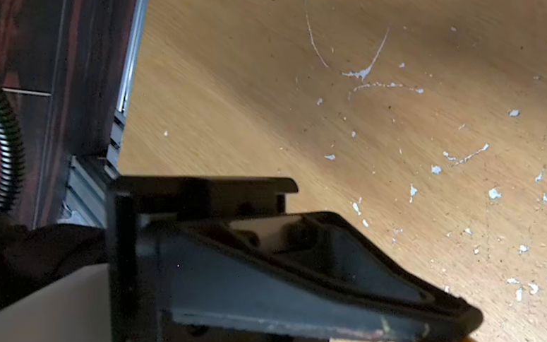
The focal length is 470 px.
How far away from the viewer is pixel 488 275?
0.985ft

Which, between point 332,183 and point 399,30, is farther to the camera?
point 332,183

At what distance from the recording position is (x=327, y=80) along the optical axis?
0.412 metres

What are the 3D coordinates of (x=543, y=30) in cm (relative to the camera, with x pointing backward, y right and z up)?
(-27.4, 16.7, 8.4)

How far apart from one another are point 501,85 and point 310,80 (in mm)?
175

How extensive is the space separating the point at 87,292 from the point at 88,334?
0.036 feet

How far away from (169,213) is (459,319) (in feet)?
0.297

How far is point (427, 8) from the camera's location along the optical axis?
33.9 cm

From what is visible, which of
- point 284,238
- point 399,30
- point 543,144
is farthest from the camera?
point 399,30

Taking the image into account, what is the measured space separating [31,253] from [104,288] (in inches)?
2.29

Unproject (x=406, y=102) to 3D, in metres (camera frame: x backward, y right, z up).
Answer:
(-0.352, 0.101, 0.048)

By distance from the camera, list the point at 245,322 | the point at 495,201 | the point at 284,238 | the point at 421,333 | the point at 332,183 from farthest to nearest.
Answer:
the point at 332,183 → the point at 495,201 → the point at 284,238 → the point at 245,322 → the point at 421,333

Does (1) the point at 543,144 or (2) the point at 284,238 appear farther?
(1) the point at 543,144

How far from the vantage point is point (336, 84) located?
40.5cm

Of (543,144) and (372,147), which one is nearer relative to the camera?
(543,144)

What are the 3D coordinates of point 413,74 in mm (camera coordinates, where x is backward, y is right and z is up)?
(-348, 104, 67)

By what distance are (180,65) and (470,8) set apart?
341 millimetres

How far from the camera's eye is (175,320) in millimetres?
138

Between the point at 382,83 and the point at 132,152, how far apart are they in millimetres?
376

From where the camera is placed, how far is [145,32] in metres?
0.623

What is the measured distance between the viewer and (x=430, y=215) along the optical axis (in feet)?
1.104

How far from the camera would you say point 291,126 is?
445 mm

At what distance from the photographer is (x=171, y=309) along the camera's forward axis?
0.138 meters
